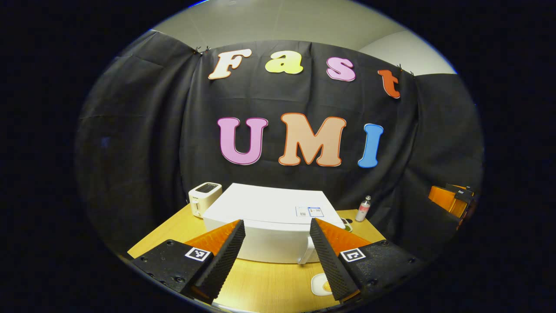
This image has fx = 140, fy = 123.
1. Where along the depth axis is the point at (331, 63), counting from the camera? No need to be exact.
roughly 65 cm
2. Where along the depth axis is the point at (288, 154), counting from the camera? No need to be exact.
roughly 72 cm
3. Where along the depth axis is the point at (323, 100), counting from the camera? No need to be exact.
roughly 67 cm
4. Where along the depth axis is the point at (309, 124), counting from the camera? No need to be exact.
roughly 69 cm
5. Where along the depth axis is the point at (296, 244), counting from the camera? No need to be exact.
roughly 31 cm
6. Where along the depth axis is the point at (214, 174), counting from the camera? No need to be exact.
roughly 81 cm
